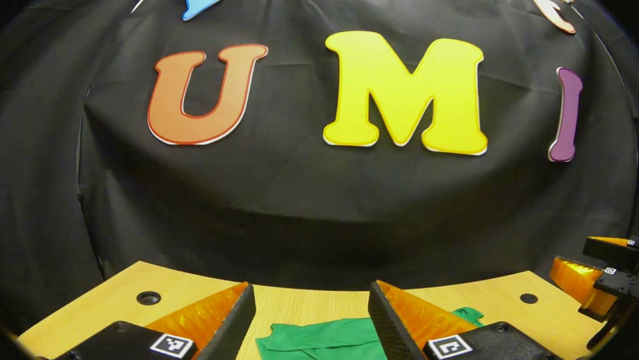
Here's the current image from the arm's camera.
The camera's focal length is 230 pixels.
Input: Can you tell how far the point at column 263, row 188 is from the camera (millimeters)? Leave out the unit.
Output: 413
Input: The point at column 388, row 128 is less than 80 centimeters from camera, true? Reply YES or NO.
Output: YES
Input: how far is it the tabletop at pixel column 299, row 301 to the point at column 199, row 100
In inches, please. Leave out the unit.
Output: 20.7
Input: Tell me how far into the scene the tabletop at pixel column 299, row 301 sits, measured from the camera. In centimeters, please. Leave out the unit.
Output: 39.1
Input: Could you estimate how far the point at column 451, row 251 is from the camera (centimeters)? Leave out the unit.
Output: 42.4
